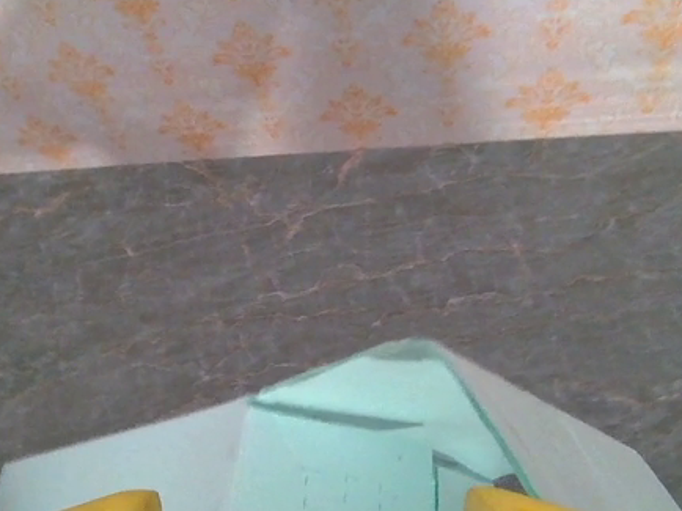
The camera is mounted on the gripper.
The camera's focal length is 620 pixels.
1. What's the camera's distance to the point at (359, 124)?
50.5 centimetres.
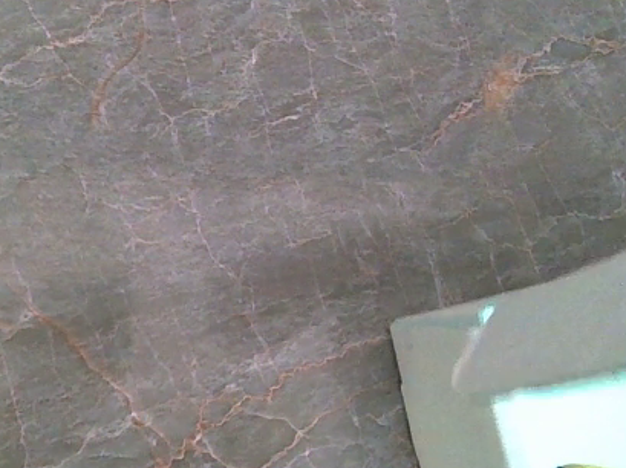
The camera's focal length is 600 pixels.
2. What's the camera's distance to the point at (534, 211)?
20.0 centimetres.
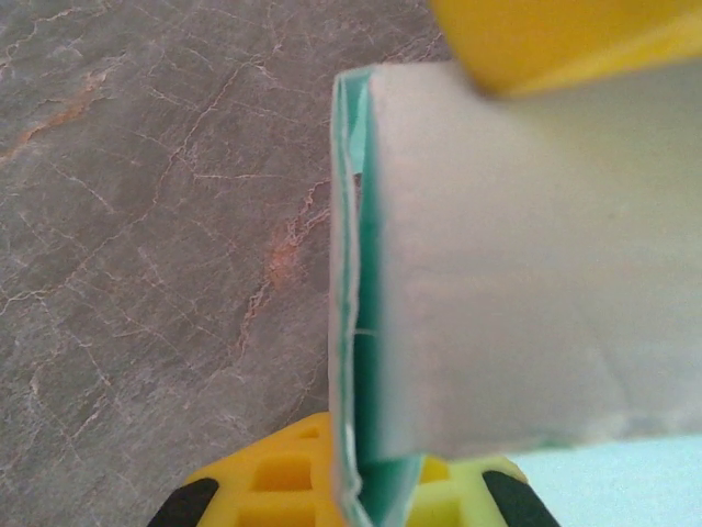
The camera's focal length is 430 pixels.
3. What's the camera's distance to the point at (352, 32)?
18.4 centimetres.
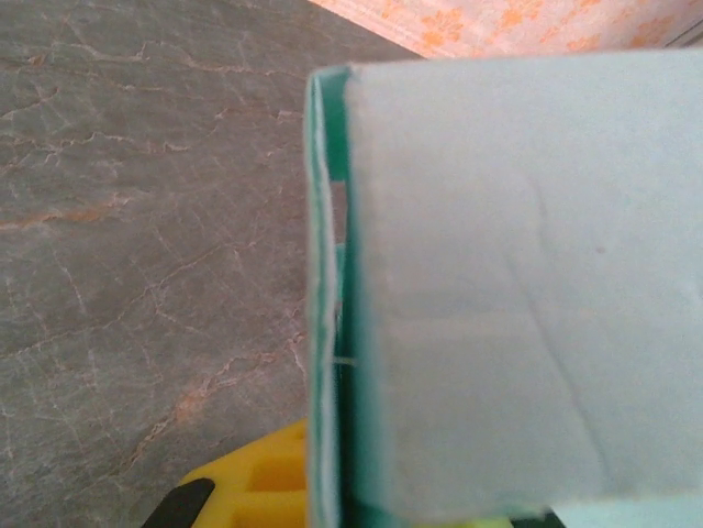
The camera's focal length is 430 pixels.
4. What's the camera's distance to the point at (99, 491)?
16.0 centimetres.
